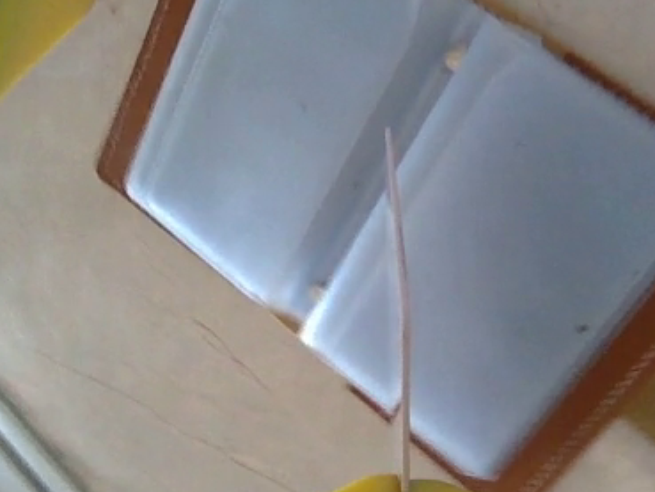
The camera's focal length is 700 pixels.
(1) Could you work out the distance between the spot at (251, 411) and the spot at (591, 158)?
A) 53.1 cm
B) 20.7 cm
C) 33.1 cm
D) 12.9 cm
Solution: D) 12.9 cm
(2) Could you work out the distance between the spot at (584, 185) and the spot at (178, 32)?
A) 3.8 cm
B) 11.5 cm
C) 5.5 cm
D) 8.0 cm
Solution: B) 11.5 cm
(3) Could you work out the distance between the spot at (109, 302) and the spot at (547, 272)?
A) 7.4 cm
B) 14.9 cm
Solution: B) 14.9 cm
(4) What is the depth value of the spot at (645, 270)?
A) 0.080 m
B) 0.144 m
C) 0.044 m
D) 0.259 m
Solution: B) 0.144 m
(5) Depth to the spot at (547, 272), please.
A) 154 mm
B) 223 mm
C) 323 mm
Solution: A) 154 mm
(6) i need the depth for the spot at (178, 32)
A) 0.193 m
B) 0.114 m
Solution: A) 0.193 m
